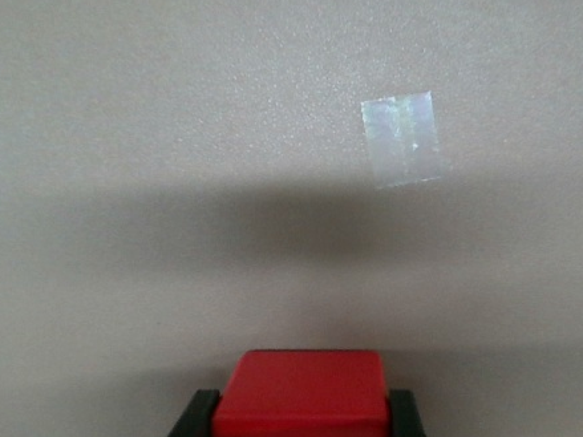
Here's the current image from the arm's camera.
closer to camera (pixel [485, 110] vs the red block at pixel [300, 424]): red block at pixel [300, 424]
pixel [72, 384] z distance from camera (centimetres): 19.4
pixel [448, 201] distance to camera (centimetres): 17.5
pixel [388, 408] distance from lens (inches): 5.7
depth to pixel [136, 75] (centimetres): 17.9
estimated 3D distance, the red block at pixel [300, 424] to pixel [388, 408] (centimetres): 2.6
